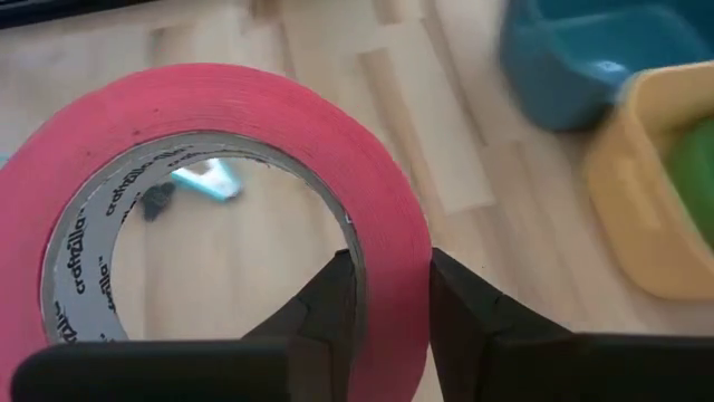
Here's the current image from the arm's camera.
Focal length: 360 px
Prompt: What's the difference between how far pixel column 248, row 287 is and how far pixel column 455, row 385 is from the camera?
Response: 18.5 centimetres

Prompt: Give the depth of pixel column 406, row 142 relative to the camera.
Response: 30.5 centimetres

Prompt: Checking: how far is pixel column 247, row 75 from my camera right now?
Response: 9.9 centimetres

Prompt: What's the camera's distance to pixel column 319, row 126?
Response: 10.0 centimetres

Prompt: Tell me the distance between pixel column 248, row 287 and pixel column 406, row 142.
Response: 17.0 centimetres

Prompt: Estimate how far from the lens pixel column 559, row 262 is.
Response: 26.0 centimetres

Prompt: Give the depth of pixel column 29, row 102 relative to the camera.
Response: 33.9 centimetres

